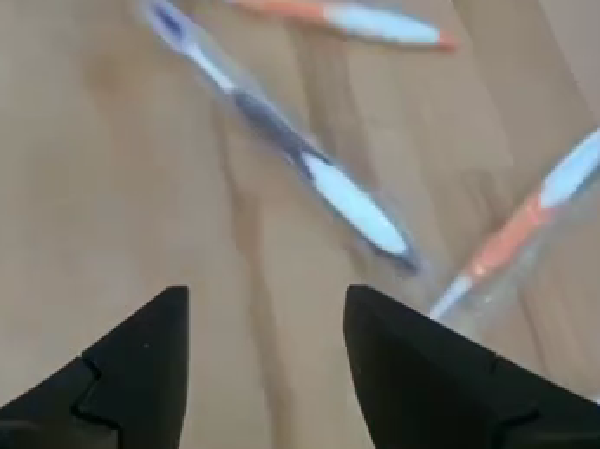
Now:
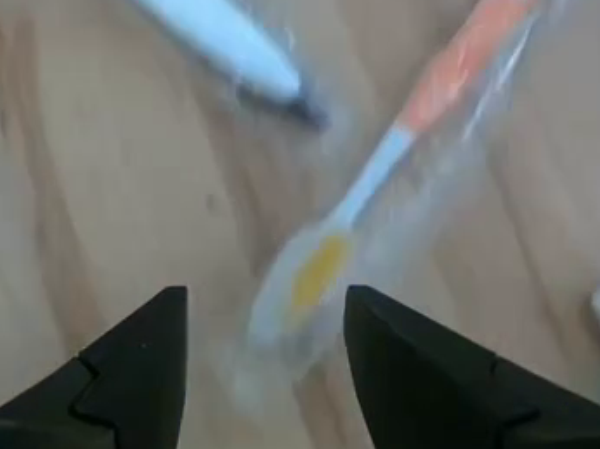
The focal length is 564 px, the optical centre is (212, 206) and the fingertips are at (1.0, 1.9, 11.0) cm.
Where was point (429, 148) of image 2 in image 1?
[480, 291]
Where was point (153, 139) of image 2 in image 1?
[323, 272]
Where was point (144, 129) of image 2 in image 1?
[319, 265]
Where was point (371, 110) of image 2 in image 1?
[447, 266]
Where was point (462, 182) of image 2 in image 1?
[500, 314]
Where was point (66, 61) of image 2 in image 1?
[279, 225]
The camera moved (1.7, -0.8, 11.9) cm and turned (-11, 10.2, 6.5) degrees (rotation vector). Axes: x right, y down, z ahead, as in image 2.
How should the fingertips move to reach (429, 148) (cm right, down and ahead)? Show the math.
Match in image 1: (480, 291)
Lens distortion: small
Corrected for the turn = (480, 291) rotated by (11, -10.2, -6.5) degrees = (366, 157)
Shift in x = 366 - 429 = -63 px
Pixels from centre = 366 - 212 = 154 px
Depth = (focal length * move right - pixels from centre * move ahead) / shift = (564 * 1.7 - 154 * 11.9) / (-63) = (958.8 - 1832.6) / (-63) = -873.8 / (-63) = 13.9 cm
Right of the camera = (x - centre x) * depth / focal length = (429 - 212) * 13.9 / 564 = 5.3 cm
Down from the camera = (y - centre y) * depth / focal length = (148 - 206) * 13.9 / 564 = -1.4 cm
Offset = (right, down, depth) - fingertips = (5.3, -1.4, 13.9) - (1.0, 1.9, 11.0) = (4.3, -3.3, 2.9) cm
Between the fingers? no
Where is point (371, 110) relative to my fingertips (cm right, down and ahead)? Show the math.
Match in image 1: (447, 266)
Lens distortion: small
Corrected for the turn = (447, 266) rotated by (11, -10.2, -6.5) degrees = (335, 137)
Shift in x = 335 - 371 = -36 px
Pixels from centre = 335 - 212 = 123 px
Depth = (focal length * move right - pixels from centre * move ahead) / shift = (564 * 1.7 - 123 * 11.9) / (-36) = (958.8 - 1463.7) / (-36) = -504.9 / (-36) = 14.0 cm
Right of the camera = (x - centre x) * depth / focal length = (371 - 212) * 14.0 / 564 = 3.9 cm
Down from the camera = (y - centre y) * depth / focal length = (110 - 206) * 14.0 / 564 = -2.4 cm
Offset = (right, down, depth) - fingertips = (3.9, -2.4, 14.0) - (1.0, 1.9, 11.0) = (2.9, -4.3, 3.0) cm
Between the fingers? no
